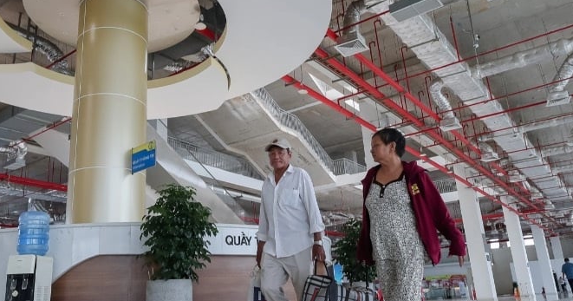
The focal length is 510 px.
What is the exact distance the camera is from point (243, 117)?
17975 millimetres

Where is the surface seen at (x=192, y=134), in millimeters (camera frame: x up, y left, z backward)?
(691, 3997, -20937)

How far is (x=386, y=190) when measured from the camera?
3196mm

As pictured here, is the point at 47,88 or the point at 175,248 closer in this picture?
the point at 175,248

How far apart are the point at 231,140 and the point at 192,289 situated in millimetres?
15432

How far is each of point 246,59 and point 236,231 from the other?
355cm

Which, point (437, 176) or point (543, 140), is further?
point (437, 176)

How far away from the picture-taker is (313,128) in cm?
2272

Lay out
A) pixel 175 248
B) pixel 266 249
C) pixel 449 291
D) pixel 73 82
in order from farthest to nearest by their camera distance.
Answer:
pixel 449 291
pixel 73 82
pixel 175 248
pixel 266 249

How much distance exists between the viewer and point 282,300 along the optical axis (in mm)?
3647

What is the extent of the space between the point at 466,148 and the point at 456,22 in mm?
6180

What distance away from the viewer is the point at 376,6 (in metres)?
8.63

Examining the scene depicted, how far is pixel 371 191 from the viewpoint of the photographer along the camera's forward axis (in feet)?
10.7

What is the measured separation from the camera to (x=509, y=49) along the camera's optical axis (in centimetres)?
1454

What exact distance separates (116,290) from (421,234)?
3.09 m

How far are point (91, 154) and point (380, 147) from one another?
418 cm

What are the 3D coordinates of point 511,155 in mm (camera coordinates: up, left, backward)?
(-156, -7072, -17204)

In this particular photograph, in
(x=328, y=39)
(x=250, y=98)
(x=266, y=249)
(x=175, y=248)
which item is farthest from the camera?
(x=250, y=98)

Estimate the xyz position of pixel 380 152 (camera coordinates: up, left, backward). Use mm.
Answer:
(-10, -560, -3214)

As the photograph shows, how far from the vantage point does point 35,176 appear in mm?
22750

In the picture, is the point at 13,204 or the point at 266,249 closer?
the point at 266,249

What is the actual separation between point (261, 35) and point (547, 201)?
72.6ft

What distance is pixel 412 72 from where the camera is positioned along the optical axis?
14886 millimetres
